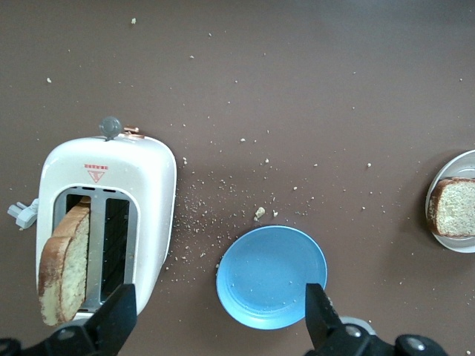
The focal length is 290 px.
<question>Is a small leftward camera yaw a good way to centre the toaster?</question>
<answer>Yes</answer>
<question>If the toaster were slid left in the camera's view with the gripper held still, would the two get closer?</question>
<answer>No</answer>
